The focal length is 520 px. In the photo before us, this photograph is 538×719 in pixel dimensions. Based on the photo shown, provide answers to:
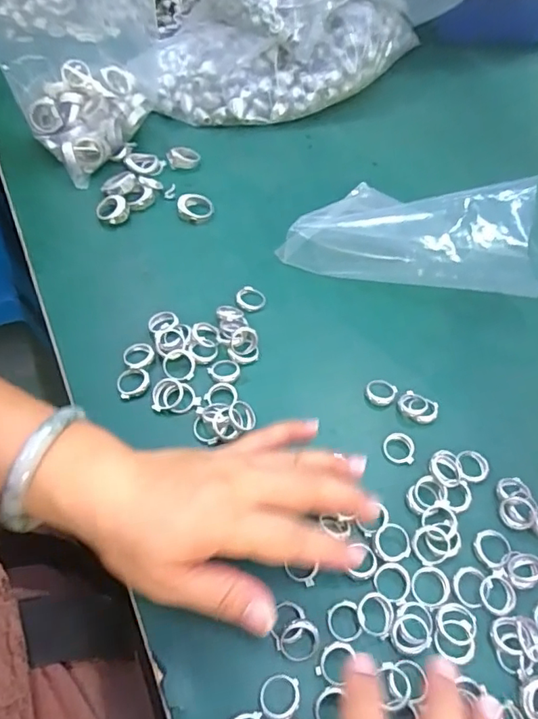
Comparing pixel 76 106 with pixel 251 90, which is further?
pixel 251 90

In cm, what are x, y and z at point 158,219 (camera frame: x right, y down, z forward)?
(-9.3, -11.8, 45.2)

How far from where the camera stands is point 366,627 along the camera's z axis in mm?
272

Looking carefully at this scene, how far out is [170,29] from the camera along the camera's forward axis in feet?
2.02

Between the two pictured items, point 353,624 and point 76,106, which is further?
point 76,106

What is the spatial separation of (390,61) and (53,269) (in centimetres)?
44.9

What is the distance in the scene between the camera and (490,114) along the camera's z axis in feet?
1.82

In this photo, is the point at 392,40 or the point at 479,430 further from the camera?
the point at 392,40

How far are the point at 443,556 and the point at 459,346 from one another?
0.16 metres

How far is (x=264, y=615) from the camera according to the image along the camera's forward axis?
0.24 metres

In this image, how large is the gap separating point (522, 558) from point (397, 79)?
1.737 feet

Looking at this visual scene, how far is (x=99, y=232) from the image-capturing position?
438 mm

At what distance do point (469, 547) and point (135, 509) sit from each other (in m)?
0.19

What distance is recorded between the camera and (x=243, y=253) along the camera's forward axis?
433 mm

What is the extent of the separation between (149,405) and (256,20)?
402mm

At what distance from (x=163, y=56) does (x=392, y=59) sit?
267 mm

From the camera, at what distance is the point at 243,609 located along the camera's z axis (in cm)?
24.5

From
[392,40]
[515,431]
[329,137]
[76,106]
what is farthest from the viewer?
[392,40]

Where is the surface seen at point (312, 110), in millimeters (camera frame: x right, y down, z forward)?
(47, -256, 542)

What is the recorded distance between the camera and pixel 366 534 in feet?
0.99

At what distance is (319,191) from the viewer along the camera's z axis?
1.570 feet

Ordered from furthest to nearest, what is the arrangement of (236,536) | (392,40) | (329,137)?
(392,40) → (329,137) → (236,536)

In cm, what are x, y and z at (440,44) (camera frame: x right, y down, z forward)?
(21.7, -39.5, 65.0)
